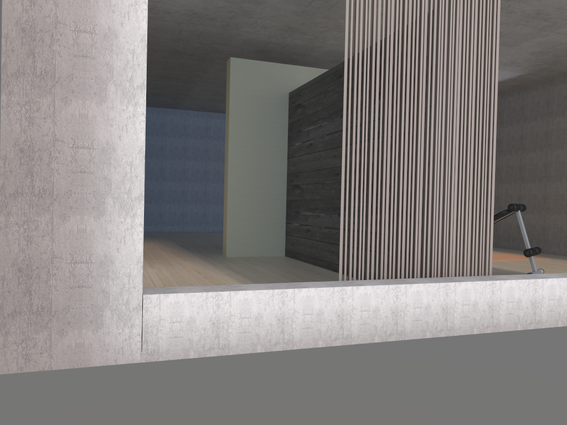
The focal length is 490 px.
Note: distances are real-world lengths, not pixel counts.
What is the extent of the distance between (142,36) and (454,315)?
223cm

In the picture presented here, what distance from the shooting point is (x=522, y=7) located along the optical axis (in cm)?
504

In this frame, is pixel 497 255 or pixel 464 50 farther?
pixel 497 255

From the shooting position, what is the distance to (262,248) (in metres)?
6.36

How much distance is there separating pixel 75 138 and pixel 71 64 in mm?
315

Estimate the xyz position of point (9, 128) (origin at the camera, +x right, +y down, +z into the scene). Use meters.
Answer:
(-1.13, -0.35, 2.03)

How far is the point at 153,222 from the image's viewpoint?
433 inches

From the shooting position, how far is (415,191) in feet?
9.84

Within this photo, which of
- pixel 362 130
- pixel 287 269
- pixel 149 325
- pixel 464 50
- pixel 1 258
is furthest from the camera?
pixel 287 269

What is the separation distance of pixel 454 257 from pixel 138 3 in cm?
229

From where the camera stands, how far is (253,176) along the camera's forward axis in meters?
6.30

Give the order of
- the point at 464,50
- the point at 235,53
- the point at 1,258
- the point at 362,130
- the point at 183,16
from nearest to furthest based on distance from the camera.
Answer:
the point at 1,258
the point at 362,130
the point at 464,50
the point at 183,16
the point at 235,53

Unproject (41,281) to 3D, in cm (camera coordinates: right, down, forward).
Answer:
(-103, 30, 209)

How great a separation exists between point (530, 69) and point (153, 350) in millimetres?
7124

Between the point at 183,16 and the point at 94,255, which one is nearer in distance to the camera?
the point at 94,255

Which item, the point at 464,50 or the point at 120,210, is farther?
the point at 464,50

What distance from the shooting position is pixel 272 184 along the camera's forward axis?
6386 mm

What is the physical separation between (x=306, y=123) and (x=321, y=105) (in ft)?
1.46

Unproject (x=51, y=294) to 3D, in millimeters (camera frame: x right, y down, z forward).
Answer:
(-992, 352, 2103)

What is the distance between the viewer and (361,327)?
2632 mm

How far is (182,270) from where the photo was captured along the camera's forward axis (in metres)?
4.92

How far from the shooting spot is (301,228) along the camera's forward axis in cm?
595

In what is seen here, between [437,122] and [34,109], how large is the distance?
2.21m
